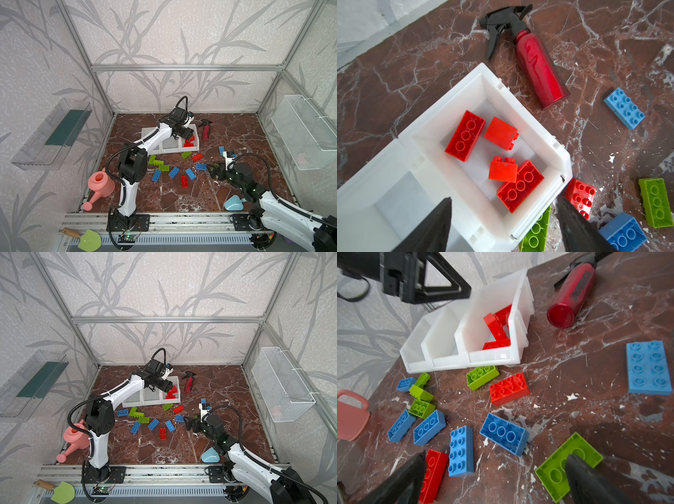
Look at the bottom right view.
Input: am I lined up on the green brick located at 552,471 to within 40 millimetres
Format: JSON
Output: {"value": false}
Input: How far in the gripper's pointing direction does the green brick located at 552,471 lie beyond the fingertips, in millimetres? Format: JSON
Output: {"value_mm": 35}
